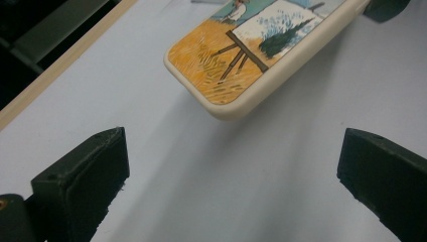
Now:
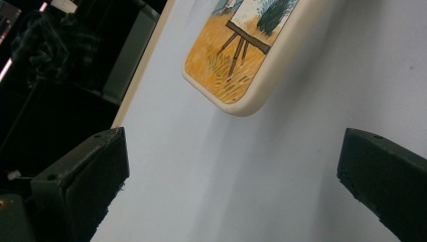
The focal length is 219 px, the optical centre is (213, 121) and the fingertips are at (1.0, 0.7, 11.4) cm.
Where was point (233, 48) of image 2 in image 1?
[231, 56]
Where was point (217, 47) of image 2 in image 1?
[212, 49]
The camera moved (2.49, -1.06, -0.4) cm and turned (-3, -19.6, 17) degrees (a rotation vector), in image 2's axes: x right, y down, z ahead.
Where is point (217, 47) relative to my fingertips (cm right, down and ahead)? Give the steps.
Same point in image 1: (212, 49)
Lens distortion: small
Without the rotation = (212, 49) rotated by (3, 19.6, -17) degrees = (264, 25)
Shift in x = 264 - 217 = 47 px
Pixels from centre = 264 - 213 = 51 px
Depth = (focal length · move right - pixels from centre · move ahead) / shift = (219 · 2.49 - 51 · (-0.4)) / 47 = (545.31 - (-20.4)) / 47 = 565.71 / 47 = 12.0 cm
Right of the camera = (x - centre x) · depth / focal length = (217 - 213) · 12.0 / 219 = 0.2 cm
Down from the camera = (y - centre y) · depth / focal length = (47 - 121) · 12.0 / 219 = -4.1 cm
Offset = (right, down, depth) - fingertips = (0.2, -4.1, 12.0) - (1.0, 0.7, 11.4) = (-0.8, -4.8, 0.6) cm
Between the fingers? no
